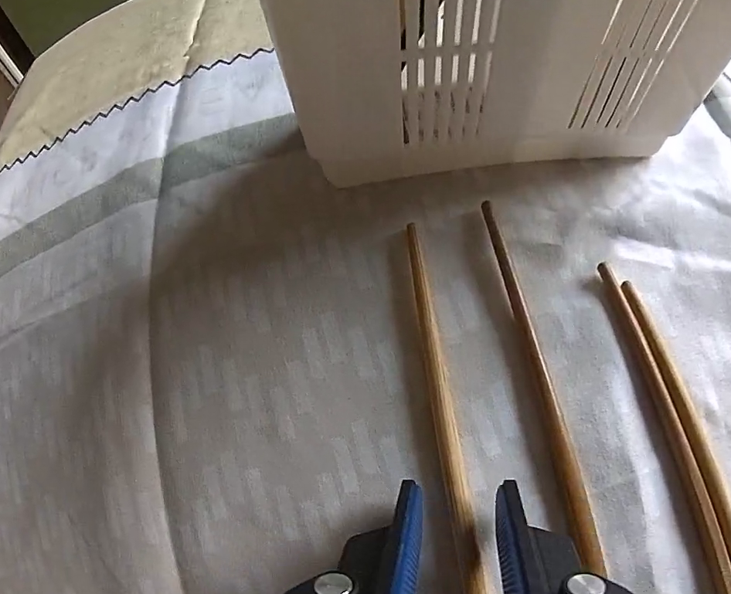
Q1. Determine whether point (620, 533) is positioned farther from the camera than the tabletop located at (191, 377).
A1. no

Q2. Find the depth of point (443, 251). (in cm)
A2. 15.1 cm

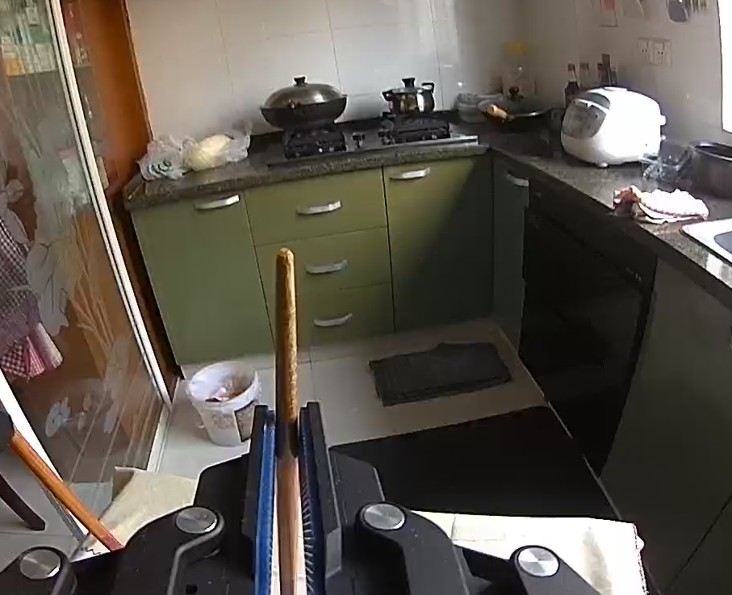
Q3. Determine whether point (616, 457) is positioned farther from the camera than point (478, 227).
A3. no

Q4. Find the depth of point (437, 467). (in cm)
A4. 142.6 cm

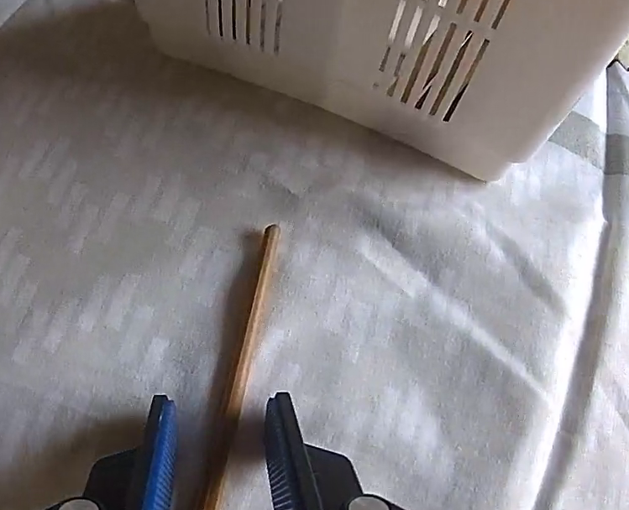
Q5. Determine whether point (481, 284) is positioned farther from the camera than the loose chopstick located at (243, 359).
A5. yes

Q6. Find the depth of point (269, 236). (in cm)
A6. 14.2 cm

